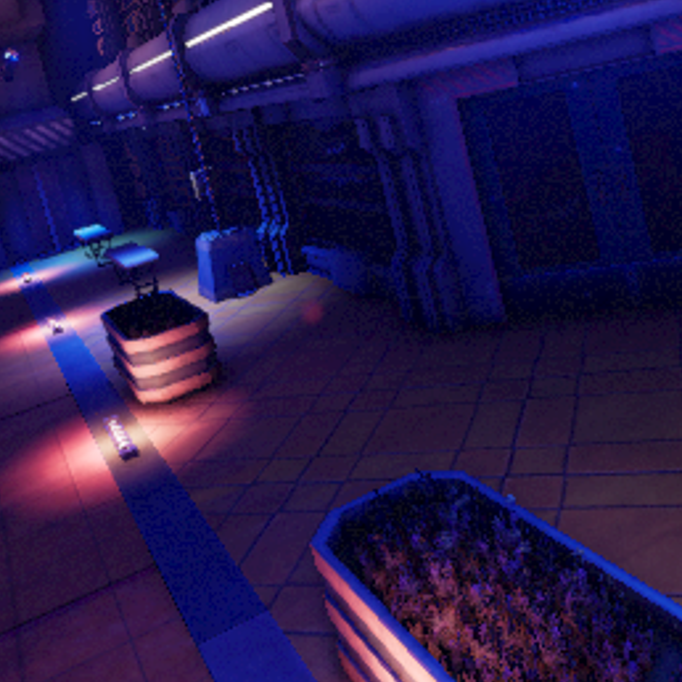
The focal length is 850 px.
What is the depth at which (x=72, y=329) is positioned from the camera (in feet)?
48.0

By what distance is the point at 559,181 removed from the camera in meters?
9.33

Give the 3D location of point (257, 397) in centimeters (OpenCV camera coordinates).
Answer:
(-94, 53, 965)

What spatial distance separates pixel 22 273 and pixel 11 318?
5376 mm

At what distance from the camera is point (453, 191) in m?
9.64

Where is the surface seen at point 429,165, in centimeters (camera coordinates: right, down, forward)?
(100, -206, 957)

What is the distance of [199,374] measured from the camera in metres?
10.1

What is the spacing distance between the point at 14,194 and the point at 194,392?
15.6m

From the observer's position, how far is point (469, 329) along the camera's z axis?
10.1m

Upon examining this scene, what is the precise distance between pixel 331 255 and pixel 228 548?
676cm

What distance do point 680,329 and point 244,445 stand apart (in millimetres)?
4421

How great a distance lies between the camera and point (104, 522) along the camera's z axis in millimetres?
7781

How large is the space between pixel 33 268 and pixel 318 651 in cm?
1885

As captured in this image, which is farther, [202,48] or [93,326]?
[93,326]

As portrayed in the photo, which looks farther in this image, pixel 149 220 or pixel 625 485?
pixel 149 220

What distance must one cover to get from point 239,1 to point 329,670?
26.8ft

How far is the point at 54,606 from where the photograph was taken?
6.72 meters

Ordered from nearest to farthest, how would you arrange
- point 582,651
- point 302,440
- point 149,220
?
1. point 582,651
2. point 302,440
3. point 149,220

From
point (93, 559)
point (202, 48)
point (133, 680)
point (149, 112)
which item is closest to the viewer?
point (133, 680)

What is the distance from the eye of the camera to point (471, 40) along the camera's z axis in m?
7.85

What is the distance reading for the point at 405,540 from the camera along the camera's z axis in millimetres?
4801

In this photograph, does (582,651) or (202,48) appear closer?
(582,651)

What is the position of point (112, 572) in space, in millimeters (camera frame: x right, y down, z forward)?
(-1788, 1689, 6981)
